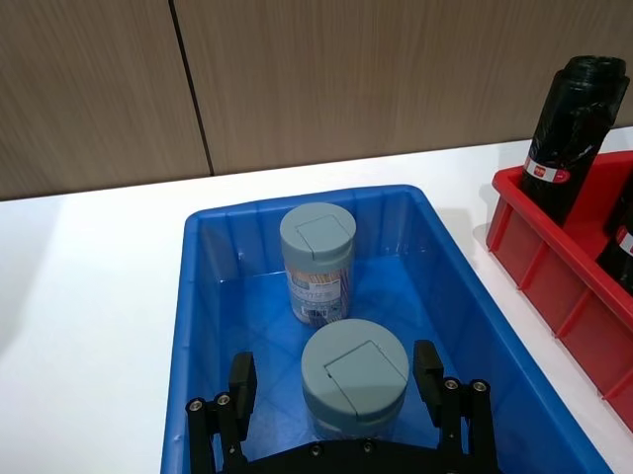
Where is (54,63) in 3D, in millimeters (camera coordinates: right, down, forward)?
(-239, -153, 351)

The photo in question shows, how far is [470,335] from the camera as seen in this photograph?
0.759ft

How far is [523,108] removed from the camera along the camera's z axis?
478 mm

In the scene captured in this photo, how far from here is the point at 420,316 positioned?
0.956 feet

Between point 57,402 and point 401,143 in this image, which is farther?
point 401,143

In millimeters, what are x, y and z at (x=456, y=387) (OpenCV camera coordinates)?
(55, 62, 155)

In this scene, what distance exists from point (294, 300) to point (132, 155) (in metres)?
0.27

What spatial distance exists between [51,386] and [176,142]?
25.9 centimetres

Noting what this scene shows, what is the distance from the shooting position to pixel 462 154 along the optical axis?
48.2 centimetres

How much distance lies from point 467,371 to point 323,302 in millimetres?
99

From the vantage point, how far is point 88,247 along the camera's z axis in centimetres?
36.3

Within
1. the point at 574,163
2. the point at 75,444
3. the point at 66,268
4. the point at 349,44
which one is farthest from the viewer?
the point at 349,44

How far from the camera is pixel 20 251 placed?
14.17 inches

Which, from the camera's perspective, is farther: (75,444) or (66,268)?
(66,268)

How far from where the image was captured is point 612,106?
0.787 feet

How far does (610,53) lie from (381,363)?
49.9cm

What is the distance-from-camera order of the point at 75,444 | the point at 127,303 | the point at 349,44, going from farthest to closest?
the point at 349,44 > the point at 127,303 > the point at 75,444

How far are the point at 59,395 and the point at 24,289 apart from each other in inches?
4.70

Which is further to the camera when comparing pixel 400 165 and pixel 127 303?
pixel 400 165

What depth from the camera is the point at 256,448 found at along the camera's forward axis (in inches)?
8.80

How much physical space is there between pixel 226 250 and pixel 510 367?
20.4cm

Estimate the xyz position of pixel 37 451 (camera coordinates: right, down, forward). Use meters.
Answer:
(-0.167, 0.131, 0.230)

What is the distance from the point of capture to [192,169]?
44.5 centimetres
